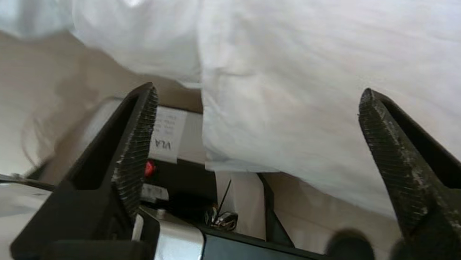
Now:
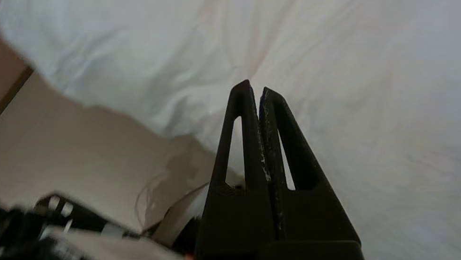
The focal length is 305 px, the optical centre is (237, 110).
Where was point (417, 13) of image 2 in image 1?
out of view
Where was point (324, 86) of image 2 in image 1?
out of view
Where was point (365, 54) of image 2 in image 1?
out of view
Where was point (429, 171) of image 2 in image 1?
[437, 7]
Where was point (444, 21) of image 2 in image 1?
out of view
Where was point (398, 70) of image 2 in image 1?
out of view
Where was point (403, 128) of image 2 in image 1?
out of view
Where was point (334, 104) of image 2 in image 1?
out of view
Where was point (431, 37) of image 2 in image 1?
out of view
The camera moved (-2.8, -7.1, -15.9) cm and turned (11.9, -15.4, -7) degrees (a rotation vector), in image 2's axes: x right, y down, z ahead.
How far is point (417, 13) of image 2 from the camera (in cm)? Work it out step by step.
Match in image 1: out of view, so can't triangulate
Depth by eye ~ 32.7 cm
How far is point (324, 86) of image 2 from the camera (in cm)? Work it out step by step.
Match in image 1: out of view, so can't triangulate
Depth by eye ~ 37.1 cm
